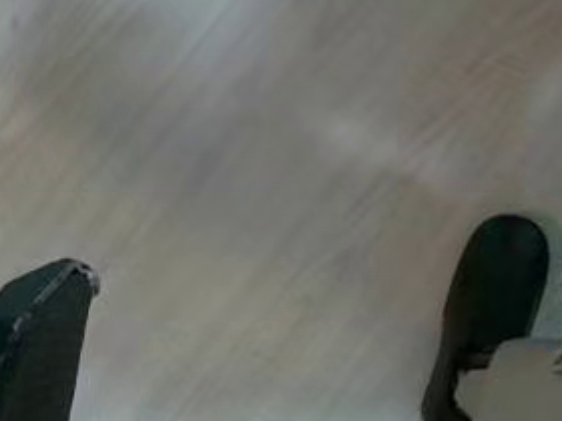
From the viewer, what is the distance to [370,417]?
0.64 meters

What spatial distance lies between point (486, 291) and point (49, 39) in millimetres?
390

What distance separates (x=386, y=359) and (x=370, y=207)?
0.388ft

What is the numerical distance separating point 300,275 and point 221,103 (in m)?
0.15

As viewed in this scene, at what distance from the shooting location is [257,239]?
0.64m

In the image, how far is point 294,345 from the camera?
0.64 m

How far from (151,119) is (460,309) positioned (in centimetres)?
28.0

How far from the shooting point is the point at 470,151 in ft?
2.06

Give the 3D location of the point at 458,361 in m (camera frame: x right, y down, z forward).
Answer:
(0.134, 0.114, 0.629)

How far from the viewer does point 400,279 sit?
25.01 inches

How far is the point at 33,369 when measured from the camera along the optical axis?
8.8 centimetres

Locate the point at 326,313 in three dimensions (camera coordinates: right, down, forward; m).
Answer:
(0.035, 0.079, 0.638)

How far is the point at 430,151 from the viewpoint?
628 millimetres

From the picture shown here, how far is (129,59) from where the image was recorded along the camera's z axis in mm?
629

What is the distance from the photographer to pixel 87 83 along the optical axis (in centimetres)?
63.1

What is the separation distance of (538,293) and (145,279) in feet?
1.00

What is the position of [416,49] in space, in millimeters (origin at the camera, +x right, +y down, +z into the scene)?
(104, -125, 625)

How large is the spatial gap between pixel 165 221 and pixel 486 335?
259 mm
